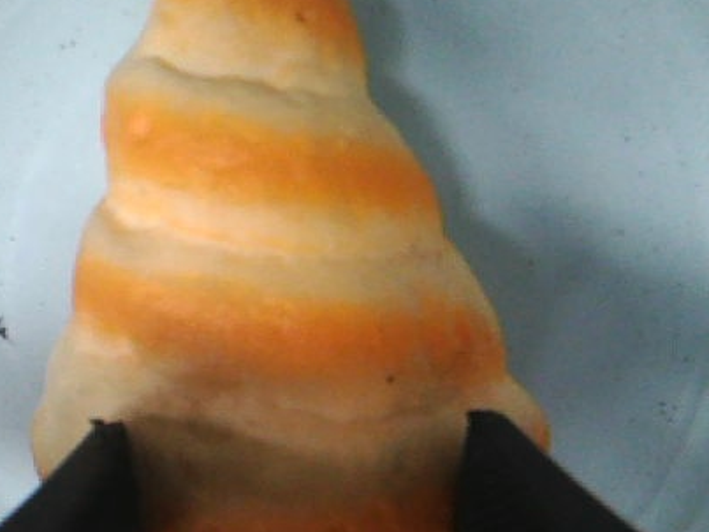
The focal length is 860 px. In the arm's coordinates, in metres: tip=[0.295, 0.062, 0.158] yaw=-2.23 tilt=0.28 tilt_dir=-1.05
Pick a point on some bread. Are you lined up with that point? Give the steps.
Bread: pixel (287, 332)
Spot straight below the gripper: (312, 484)
Error right in the picture ≈ -0.002 m
Error up in the picture ≈ 0.020 m
Picture right, in the arm's axes = (cos(yaw), sin(yaw)) = (cos(-2.23), sin(-2.23)) = (-0.612, -0.790)
Picture up, in the arm's axes = (-sin(yaw), cos(yaw)) = (0.790, -0.612)
Move = error right · picture right + error up · picture up = -0.002 · (-0.612, -0.790) + 0.020 · (0.790, -0.612) = (0.017, -0.011) m
New position = tip + move = (0.295, 0.062) + (0.017, -0.011) = (0.312, 0.051) m
Length of the move = √(0.017² + (-0.011)²) = 0.02025 m
Lined up (within 0.02 m)? 0.02025 ≥ 0.02, so no
